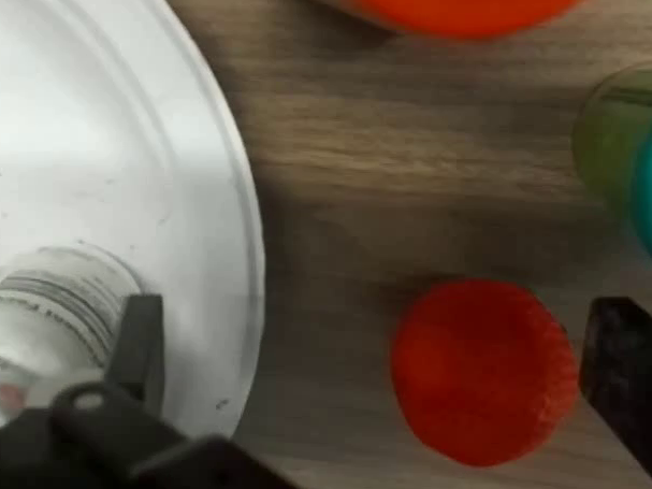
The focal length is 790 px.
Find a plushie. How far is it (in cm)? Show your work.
Position in the image: (482, 371)
Opposite edges: (415, 300), (544, 441)
Span in the image = sqrt((544 - 415)**2 + (441 - 300)**2) = 191 px
Physical span ~ 4.3 cm
Depth = focal length * physical span / span in the image = 790 * 4.3 / 191 = 17.8 cm
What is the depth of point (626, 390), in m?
0.143
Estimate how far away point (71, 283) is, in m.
0.188
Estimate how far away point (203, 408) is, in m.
0.204
